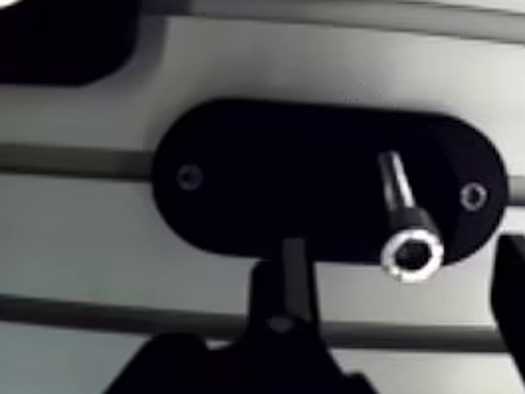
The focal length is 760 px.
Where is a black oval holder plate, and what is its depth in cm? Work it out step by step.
Pixel: (266, 169)
Edge pixels: (152, 173), (506, 194)
Apparent span = √((506 - 152)² + (194 - 173)²) = 355 px
Real span ≈ 10.3 cm
Distance from the camera = focal length · real span / apparent span = 760 · 10.3 / 355 = 22.1 cm
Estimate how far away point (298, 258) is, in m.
0.165
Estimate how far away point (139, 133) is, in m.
0.225
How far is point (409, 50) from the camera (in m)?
0.219
